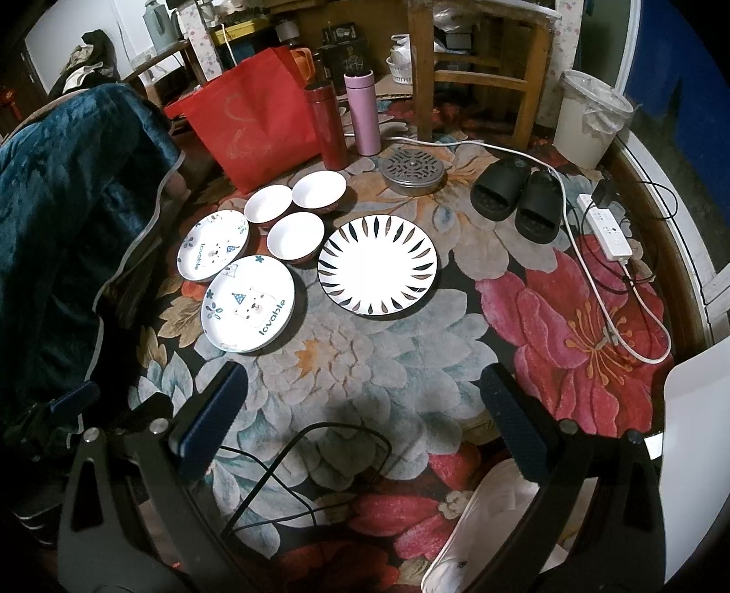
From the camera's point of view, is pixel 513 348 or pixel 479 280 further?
pixel 479 280

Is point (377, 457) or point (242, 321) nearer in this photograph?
point (377, 457)

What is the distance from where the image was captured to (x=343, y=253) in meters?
0.507

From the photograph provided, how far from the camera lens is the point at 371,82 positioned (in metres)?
0.477

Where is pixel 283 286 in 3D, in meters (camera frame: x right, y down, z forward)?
(-0.136, -0.008, 0.483)

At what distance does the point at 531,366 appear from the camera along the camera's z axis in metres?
0.374

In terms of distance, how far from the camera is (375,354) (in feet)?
1.389

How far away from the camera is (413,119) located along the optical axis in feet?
2.363

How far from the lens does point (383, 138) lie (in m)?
0.663

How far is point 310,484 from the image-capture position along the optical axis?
0.337 meters

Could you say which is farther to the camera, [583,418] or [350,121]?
[350,121]

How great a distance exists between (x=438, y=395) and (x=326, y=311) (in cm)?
22.6

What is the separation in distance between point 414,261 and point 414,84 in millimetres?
572

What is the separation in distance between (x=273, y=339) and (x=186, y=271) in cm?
28.9

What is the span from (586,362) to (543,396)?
111mm

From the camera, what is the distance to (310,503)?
322mm

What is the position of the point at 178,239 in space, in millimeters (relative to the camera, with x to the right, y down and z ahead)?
(-474, -134, 611)
